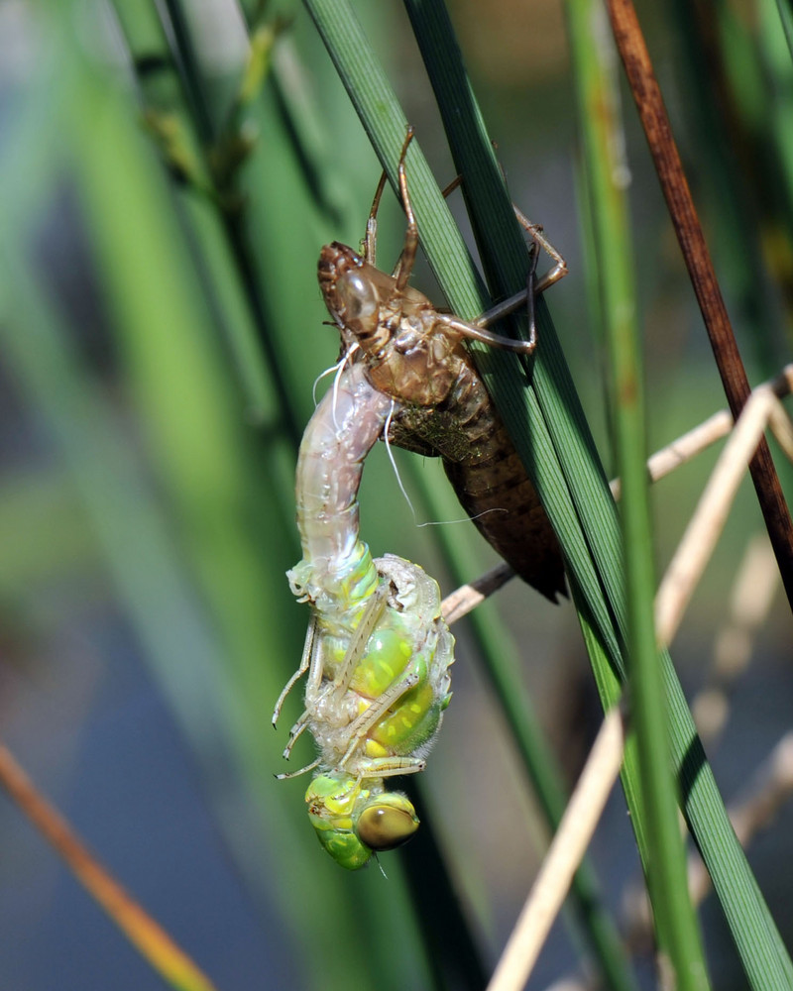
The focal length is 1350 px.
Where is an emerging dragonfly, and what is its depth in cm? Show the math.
Pixel: (360, 641)
Edge pixels: (344, 368), (368, 859)
Span in the image = sqrt((368 - 344)**2 + (859 - 368)**2) = 492 px
True span ~ 5.5 cm
Depth = focal length * true span / span in the image = 1350 * 5.5 / 492 = 15.1 cm
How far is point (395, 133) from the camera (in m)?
0.126
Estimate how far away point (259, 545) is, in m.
0.202
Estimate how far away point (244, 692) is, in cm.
19.9
